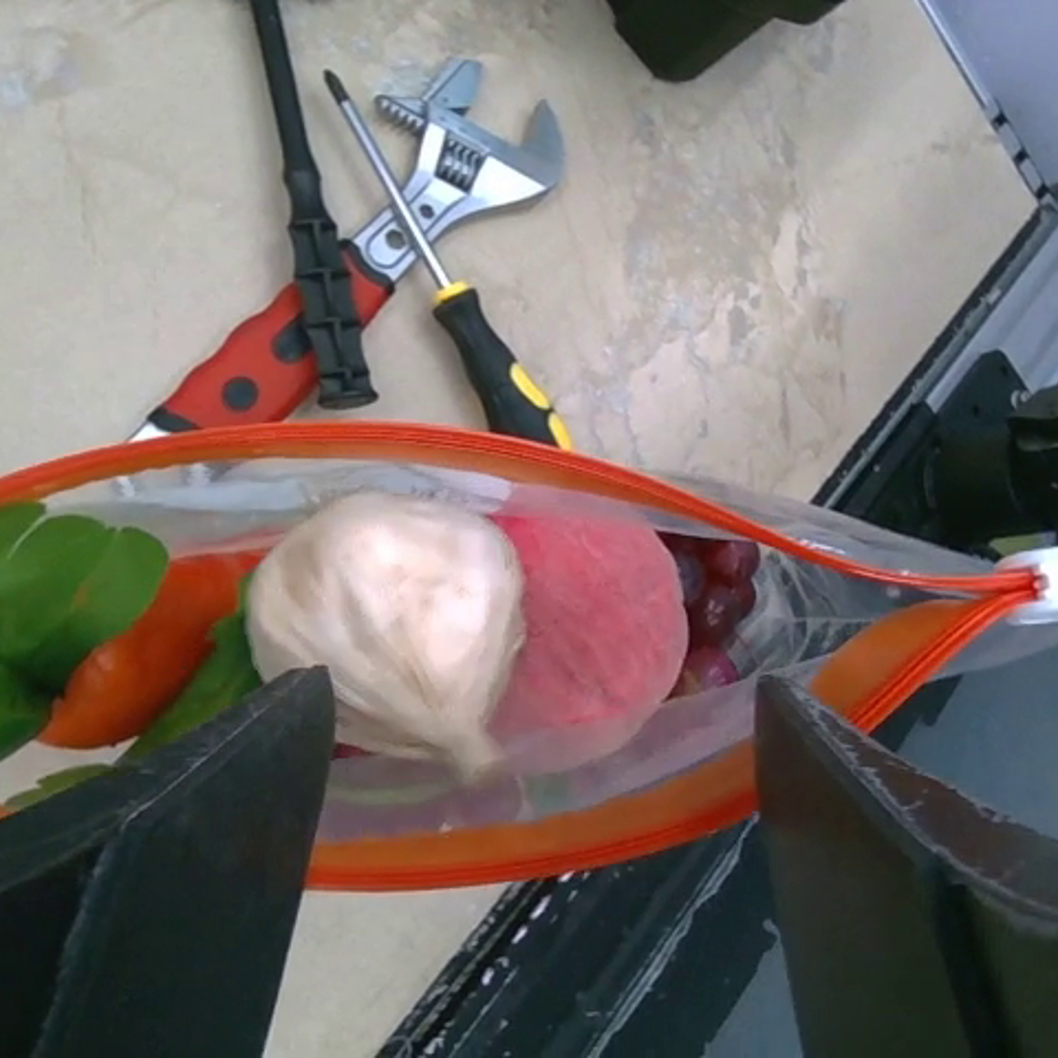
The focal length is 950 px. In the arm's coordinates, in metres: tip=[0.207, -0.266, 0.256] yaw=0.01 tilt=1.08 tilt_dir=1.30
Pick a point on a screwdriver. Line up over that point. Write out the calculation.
Screwdriver: at (519, 413)
Spot straight below the gripper: (510, 690)
Offset right in the picture: about 0.091 m
Offset up in the picture: about 0.118 m
Picture right, in the arm's axes = (cos(yaw), sin(yaw)) = (cos(0.01), sin(0.01)) = (1.000, 0.010)
Picture up, in the arm's axes = (-sin(yaw), cos(yaw)) = (-0.010, 1.000)
Move = offset right * picture right + offset up * picture up = 0.091 * (1.000, 0.010) + 0.118 * (-0.010, 1.000) = (0.090, 0.119) m
Target = tip + move = (0.207, -0.266) + (0.090, 0.119) = (0.297, -0.147) m
Distance to move = sqrt(0.090^2 + 0.119^2) = 0.149 m
Already lined up (within 0.02 m)? 0.149 >= 0.02, so no
